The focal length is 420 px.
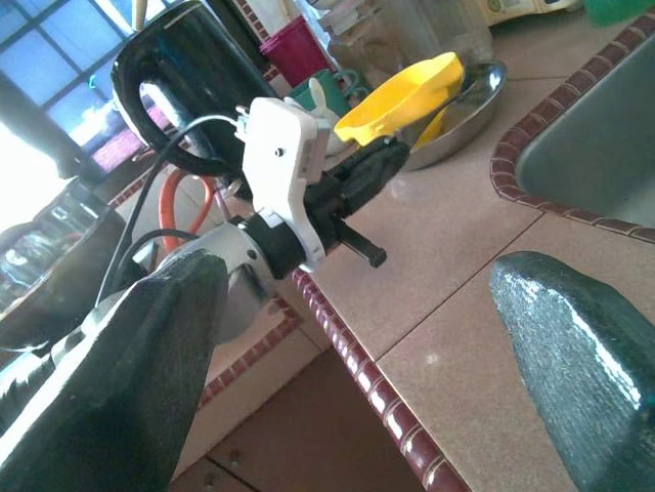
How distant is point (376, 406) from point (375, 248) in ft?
0.331

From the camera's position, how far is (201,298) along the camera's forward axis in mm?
84

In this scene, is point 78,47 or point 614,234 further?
point 78,47

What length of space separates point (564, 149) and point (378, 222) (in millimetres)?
164

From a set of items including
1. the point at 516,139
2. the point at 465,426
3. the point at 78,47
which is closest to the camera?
the point at 465,426

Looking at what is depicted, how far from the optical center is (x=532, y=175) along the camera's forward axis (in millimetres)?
322

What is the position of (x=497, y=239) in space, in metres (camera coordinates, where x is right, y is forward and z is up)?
(0.108, 0.254, 0.000)

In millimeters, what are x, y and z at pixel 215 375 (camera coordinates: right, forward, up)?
(-143, 535, -177)

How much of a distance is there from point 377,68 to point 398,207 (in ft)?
0.805

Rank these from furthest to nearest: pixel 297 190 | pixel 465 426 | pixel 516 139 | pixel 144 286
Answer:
1. pixel 516 139
2. pixel 297 190
3. pixel 465 426
4. pixel 144 286

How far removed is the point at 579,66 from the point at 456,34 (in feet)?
0.494

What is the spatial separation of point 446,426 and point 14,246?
685 mm

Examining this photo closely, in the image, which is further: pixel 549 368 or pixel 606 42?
pixel 606 42

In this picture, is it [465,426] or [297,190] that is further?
[297,190]

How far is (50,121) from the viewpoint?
1.092 meters

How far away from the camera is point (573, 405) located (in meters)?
0.069

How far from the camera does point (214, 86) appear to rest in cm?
55.1

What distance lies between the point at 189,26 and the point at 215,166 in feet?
0.597

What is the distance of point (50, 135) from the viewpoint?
109.7 cm

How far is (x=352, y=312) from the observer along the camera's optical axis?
29.0 centimetres

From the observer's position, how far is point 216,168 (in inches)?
21.11

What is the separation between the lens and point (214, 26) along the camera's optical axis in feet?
1.784

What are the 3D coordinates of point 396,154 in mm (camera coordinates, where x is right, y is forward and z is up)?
(51, 293, 61)
